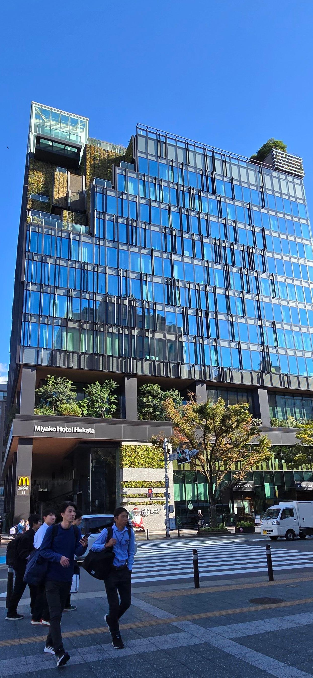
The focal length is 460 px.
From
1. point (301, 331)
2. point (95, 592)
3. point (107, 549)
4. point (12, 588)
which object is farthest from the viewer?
point (301, 331)

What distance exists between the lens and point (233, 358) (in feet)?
153

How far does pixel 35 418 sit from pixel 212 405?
13.6 meters

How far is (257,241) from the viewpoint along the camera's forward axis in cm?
5380

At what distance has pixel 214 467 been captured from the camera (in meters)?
36.0

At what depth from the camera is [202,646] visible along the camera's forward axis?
564cm

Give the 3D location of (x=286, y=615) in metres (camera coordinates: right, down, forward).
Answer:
(2.16, 4.57, 7.19)

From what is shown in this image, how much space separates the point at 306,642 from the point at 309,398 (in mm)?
47430

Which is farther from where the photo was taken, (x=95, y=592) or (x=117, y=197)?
(x=117, y=197)

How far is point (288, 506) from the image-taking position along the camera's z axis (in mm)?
25717

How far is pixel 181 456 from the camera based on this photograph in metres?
31.4

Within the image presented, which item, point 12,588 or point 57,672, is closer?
point 57,672

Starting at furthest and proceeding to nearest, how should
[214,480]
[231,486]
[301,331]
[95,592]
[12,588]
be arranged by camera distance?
[301,331] > [231,486] > [214,480] > [95,592] > [12,588]

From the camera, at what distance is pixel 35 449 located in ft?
134

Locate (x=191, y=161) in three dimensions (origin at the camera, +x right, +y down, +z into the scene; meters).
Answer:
(3.85, -19.21, 53.81)

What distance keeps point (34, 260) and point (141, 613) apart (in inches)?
1458

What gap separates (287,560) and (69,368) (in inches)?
1032

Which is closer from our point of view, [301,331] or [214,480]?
[214,480]

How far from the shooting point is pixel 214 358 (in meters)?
45.7

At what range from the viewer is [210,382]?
1767 inches

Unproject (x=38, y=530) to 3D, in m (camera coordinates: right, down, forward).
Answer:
(-1.77, 2.87, 6.66)

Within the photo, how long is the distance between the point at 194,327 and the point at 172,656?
41047 mm

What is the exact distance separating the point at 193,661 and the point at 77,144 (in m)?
59.4
